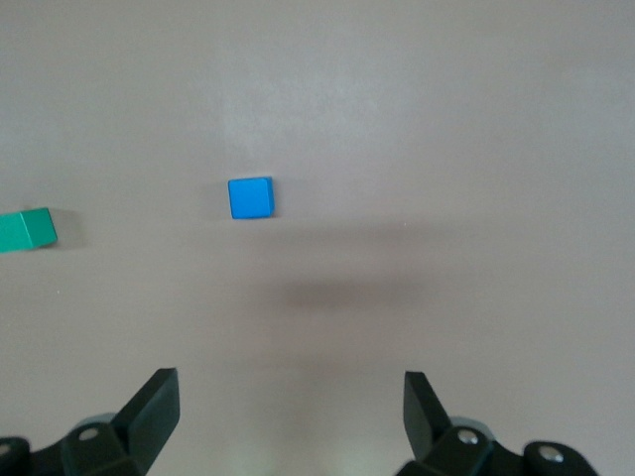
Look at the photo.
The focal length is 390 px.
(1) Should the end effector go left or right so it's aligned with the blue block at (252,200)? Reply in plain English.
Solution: For the blue block at (252,200), it's left.
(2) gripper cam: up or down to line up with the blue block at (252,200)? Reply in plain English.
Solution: Head up to aim at the blue block at (252,200).
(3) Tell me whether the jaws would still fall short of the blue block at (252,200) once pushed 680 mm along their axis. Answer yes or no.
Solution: no
